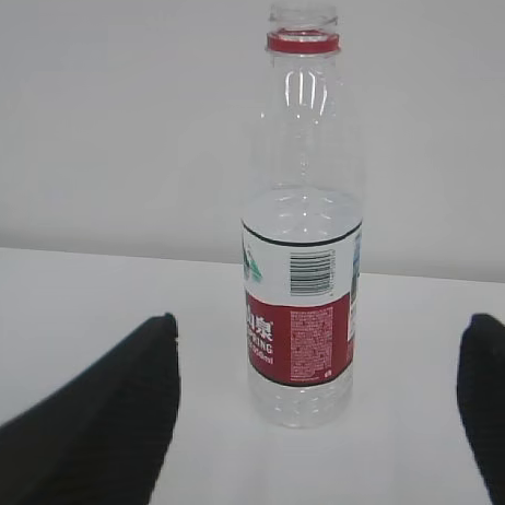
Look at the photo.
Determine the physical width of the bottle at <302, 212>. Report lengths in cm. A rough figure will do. Around 6 cm, I'd say.
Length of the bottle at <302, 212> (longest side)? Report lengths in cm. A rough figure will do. Maybe 22 cm.
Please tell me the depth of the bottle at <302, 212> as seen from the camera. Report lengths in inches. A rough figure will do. Close to 10 in.
